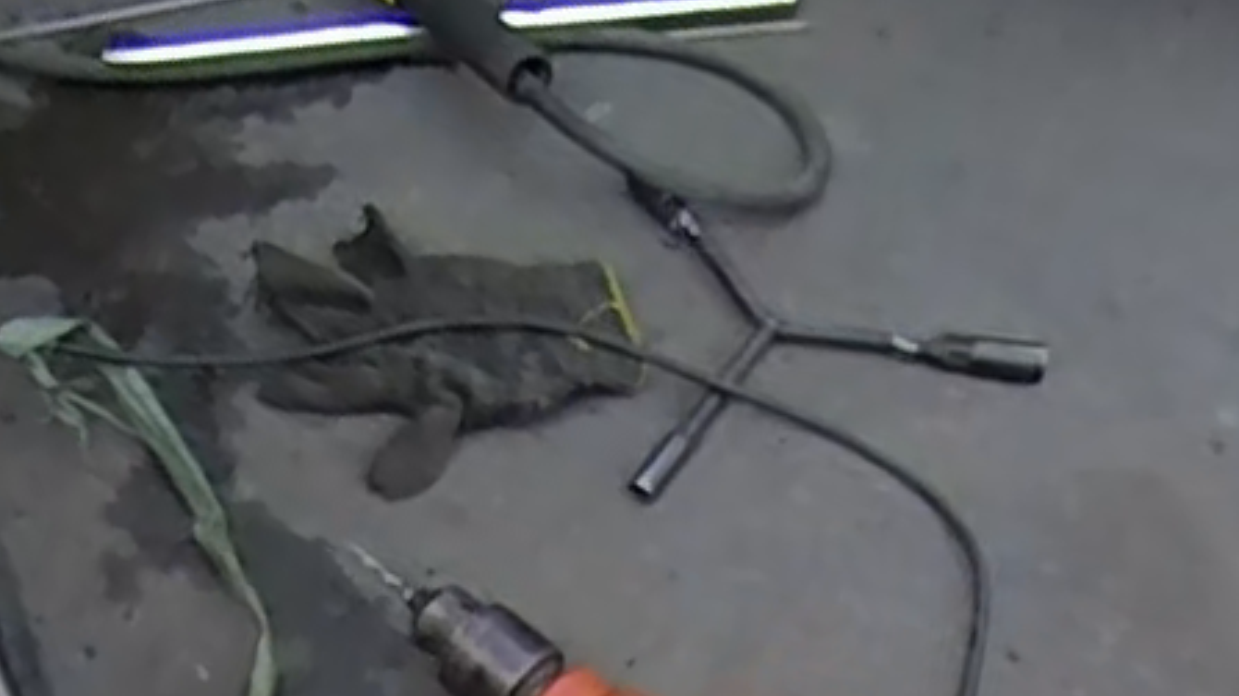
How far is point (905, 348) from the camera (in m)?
0.745
